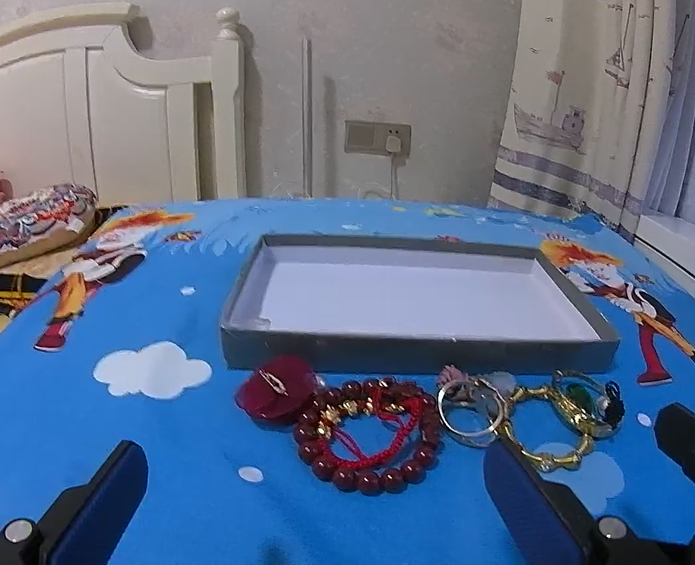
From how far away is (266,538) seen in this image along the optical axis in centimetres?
15.3

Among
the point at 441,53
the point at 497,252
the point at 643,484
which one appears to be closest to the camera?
the point at 643,484

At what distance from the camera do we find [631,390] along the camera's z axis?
0.842 feet

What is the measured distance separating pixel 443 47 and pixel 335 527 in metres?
1.12

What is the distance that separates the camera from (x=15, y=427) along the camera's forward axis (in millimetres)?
185

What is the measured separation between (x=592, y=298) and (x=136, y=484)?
44.6 cm

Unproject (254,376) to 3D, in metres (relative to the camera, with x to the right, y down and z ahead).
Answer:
(-0.053, 0.054, 0.225)

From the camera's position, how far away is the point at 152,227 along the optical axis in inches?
19.15

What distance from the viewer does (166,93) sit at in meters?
0.91

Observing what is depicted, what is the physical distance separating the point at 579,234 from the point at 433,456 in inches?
22.57

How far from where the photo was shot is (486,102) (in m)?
1.02

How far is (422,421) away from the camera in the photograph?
0.695 feet

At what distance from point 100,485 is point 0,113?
1.40 m

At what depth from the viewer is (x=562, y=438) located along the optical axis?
0.21 metres

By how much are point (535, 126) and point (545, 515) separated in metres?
0.86

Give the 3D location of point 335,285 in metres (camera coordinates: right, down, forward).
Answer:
(-0.011, 0.003, 0.368)

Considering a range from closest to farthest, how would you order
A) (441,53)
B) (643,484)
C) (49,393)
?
(643,484) < (49,393) < (441,53)

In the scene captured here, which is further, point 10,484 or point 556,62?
point 556,62

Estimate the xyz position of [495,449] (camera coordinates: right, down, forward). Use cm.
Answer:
(4.3, 4.6, 10.4)

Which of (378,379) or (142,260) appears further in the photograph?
(142,260)

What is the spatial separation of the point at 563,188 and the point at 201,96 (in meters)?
0.89

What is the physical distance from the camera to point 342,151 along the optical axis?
106.4cm
